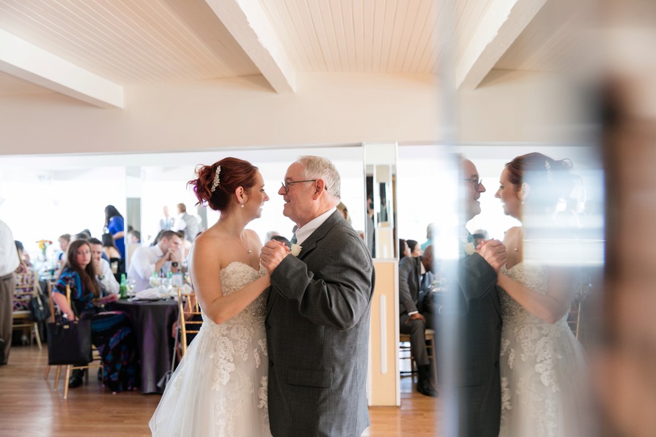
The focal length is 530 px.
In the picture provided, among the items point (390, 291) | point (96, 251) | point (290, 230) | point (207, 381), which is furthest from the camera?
point (290, 230)

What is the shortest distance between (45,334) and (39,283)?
940 millimetres

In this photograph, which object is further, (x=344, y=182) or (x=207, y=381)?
(x=344, y=182)

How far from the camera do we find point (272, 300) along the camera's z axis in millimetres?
1988

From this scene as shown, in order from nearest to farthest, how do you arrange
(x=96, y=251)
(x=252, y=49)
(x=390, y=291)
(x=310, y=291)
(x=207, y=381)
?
(x=310, y=291) → (x=207, y=381) → (x=252, y=49) → (x=390, y=291) → (x=96, y=251)

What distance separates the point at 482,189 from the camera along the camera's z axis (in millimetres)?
297

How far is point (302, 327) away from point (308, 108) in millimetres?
3500

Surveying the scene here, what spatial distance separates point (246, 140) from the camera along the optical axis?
5.11 meters

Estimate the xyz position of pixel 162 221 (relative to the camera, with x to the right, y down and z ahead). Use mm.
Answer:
(-2689, 43, 8672)

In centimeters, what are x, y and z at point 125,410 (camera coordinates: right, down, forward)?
(-174, 165, 459)

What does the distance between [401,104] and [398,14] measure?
1.52m

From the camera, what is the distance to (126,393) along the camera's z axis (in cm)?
514

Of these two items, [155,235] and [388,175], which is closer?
[388,175]

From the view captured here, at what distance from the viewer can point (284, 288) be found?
1.78 m

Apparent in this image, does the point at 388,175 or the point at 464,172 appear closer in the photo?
the point at 464,172

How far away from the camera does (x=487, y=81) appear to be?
0.29m

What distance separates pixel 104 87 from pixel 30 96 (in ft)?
3.27

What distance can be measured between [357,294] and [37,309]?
7.02m

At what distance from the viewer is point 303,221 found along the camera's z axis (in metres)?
2.10

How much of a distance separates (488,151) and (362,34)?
395 cm

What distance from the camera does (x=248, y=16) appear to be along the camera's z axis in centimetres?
317

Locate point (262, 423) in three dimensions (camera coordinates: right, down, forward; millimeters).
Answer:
(-255, 801, 2090)

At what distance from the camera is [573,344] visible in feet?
0.66
